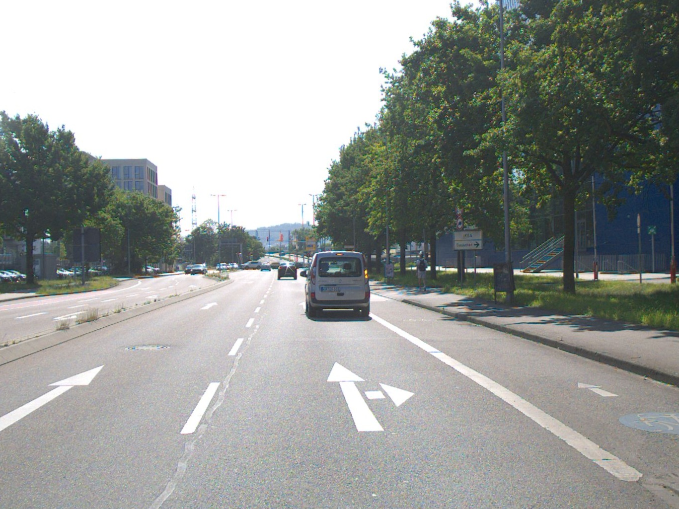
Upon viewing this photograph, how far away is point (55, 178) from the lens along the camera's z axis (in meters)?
65.0

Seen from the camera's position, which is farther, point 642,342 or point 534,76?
point 534,76

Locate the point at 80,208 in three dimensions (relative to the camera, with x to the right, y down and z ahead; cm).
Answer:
(-2125, -359, 6650)

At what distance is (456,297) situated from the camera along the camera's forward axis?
2996 centimetres

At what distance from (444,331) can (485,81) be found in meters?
12.4

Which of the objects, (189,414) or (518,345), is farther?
(518,345)

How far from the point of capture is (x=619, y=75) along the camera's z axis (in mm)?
23985

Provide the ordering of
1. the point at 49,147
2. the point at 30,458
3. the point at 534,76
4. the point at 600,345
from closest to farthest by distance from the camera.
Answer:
the point at 30,458
the point at 600,345
the point at 534,76
the point at 49,147

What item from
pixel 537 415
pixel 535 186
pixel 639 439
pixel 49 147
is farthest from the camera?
pixel 49 147

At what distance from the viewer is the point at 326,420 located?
772 cm

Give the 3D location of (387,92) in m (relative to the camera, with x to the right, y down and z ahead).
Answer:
(2.94, -9.55, 49.48)

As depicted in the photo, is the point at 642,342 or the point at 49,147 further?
the point at 49,147

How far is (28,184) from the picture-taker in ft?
211

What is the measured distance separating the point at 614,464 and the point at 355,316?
54.7 ft

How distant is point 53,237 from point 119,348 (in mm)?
54683

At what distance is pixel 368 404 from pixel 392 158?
4238 cm

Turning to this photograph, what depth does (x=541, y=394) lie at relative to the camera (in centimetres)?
907

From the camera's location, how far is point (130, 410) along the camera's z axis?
329 inches

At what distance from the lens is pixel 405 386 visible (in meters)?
9.69

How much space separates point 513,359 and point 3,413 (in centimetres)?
716

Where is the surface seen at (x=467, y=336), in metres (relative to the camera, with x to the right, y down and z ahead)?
(2.54, 1.56, 15.89)

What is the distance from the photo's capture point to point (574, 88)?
20.3 m

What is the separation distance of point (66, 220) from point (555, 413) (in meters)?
63.6
